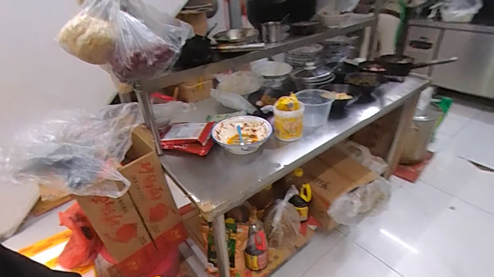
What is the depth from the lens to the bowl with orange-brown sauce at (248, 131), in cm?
107.5
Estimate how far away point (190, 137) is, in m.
1.091
